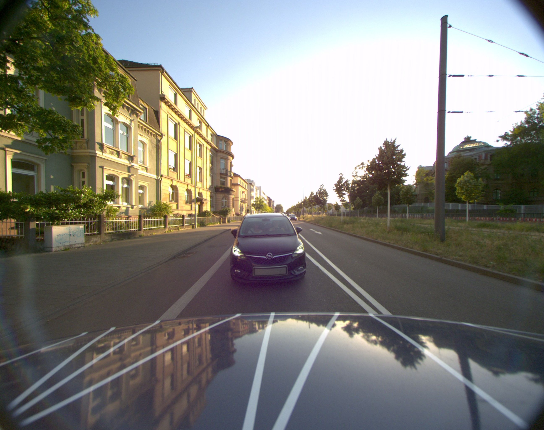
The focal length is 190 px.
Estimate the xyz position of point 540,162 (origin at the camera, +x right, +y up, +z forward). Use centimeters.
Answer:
(6358, 1292, 4541)

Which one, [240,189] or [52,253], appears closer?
[52,253]

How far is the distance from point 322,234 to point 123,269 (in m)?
11.8

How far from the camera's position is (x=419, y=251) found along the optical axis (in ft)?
22.9

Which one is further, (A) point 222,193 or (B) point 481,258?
(A) point 222,193

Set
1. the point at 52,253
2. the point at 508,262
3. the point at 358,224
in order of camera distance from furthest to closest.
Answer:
1. the point at 358,224
2. the point at 52,253
3. the point at 508,262

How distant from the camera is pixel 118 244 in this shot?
9.70 m

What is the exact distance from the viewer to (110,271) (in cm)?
575

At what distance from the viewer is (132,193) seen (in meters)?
14.3

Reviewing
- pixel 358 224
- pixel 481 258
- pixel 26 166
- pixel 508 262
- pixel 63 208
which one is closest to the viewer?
pixel 508 262

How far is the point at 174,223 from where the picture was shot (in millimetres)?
16215

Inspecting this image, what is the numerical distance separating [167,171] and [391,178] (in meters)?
21.2

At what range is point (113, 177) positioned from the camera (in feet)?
42.1

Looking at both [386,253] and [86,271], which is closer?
[86,271]

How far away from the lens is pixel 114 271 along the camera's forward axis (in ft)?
19.0

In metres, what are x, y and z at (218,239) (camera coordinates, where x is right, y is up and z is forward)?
(-3.84, -1.55, 13.40)

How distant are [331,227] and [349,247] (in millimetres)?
9394

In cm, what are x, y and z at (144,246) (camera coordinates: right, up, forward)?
(-642, -145, 956)

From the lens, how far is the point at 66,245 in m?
7.54

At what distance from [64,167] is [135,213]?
15.3 feet

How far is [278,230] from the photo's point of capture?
6.41 m

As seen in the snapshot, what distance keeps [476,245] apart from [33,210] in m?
16.4

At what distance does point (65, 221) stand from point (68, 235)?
58 centimetres
